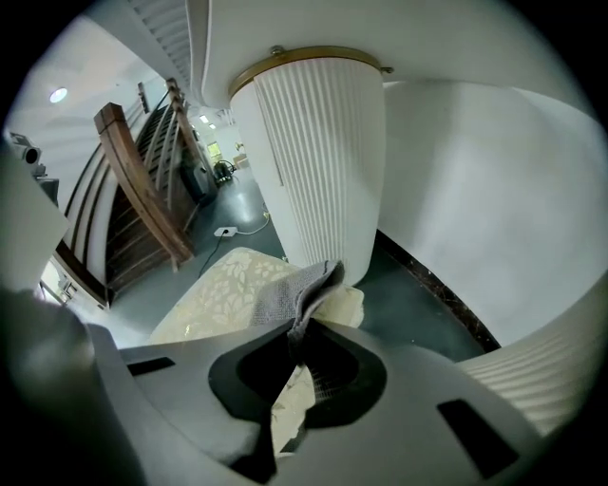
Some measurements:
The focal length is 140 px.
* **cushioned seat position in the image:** x=222, y=300
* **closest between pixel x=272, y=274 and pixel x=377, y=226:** Pixel x=272, y=274
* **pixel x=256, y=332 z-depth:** 8.0 centimetres
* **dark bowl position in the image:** Not in this picture
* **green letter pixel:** Green letter not found
